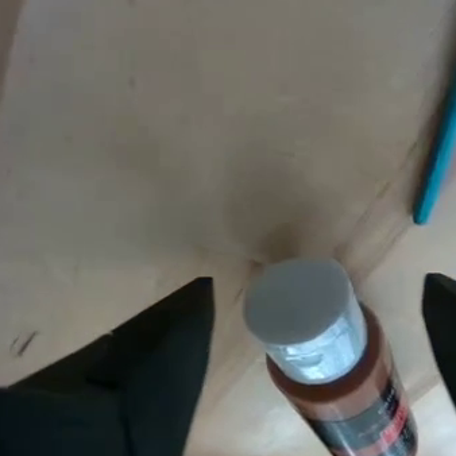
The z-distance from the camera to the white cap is 10 centimetres.
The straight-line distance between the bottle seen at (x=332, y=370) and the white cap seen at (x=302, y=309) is 2 centimetres.
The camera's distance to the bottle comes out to 11 centimetres.
